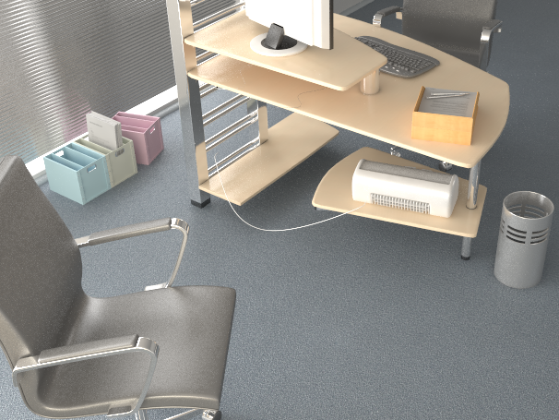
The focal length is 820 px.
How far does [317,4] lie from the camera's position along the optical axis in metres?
3.20

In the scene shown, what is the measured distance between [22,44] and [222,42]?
3.72ft

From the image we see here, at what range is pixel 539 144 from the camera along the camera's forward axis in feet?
14.6

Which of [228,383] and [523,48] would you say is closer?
[228,383]

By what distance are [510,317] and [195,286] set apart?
138cm

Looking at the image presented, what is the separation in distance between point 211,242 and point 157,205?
43 cm

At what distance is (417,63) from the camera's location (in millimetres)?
3590

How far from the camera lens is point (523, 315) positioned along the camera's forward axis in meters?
3.32

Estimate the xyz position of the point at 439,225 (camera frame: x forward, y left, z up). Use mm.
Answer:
(3389, -670, -66)

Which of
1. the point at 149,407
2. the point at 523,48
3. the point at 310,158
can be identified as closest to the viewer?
the point at 149,407

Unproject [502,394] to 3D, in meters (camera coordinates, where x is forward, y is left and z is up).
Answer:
(2.98, -0.82, -0.68)

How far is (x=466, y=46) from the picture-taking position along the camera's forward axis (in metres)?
4.26

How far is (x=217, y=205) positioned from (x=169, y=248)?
395 millimetres

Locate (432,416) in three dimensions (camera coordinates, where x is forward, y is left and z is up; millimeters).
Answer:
(2910, -548, -742)

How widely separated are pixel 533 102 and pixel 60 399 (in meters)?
3.48

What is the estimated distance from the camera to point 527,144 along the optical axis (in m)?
4.46

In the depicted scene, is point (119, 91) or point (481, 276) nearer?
point (481, 276)

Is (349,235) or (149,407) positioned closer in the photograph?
(149,407)

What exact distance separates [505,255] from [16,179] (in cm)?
200

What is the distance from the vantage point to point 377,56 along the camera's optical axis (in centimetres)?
335

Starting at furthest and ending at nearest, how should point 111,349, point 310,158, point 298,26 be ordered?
point 310,158 → point 298,26 → point 111,349

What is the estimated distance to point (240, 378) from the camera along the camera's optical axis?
311 centimetres

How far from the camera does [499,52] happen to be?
5482 millimetres
